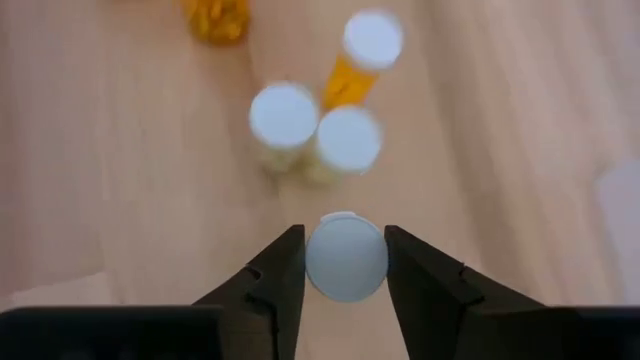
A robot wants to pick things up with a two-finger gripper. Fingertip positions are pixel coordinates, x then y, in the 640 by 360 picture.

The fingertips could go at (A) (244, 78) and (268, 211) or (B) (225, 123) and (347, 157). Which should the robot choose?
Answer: A

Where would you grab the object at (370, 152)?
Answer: [[291, 196], [321, 104]]

